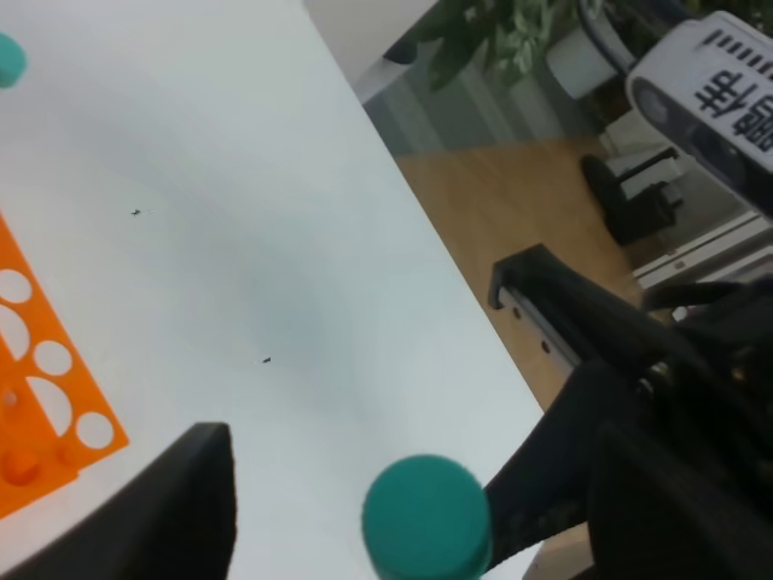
For the fingertips to be even with the teal cap at [12, 54], the arm must advance 9 inches.
The left/right displacement of the teal cap at [12, 54] relative to the tool tip is 6 inches to the left.
